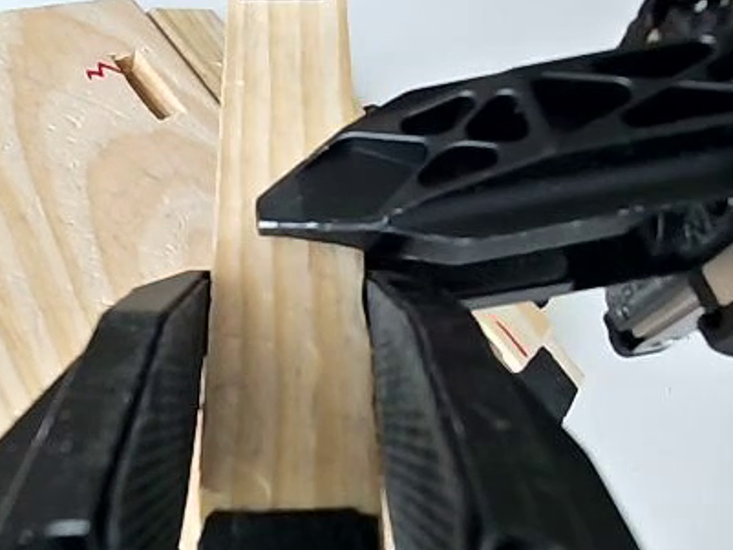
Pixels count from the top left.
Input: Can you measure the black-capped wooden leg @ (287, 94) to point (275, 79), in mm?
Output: 5 mm.
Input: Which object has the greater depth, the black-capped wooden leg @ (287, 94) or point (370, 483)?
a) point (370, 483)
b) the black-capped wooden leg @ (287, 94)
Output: b
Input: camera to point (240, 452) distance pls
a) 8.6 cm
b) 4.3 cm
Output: a
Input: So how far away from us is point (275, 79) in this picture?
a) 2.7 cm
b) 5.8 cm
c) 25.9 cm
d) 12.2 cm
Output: d
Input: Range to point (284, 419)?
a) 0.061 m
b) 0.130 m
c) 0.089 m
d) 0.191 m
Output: c
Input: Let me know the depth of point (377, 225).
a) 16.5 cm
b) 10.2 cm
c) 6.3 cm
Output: b
